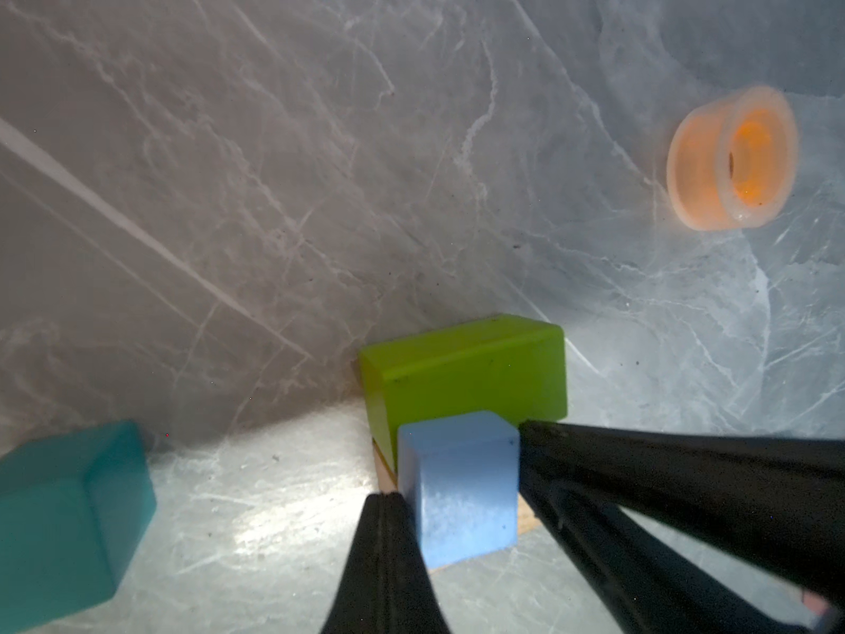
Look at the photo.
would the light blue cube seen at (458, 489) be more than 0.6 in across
yes
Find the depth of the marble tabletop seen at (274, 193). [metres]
0.110 m
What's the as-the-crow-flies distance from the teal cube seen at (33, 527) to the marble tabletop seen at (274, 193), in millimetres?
94 mm
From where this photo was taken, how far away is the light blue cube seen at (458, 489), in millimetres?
87 mm
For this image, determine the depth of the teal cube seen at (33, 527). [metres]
0.075 m
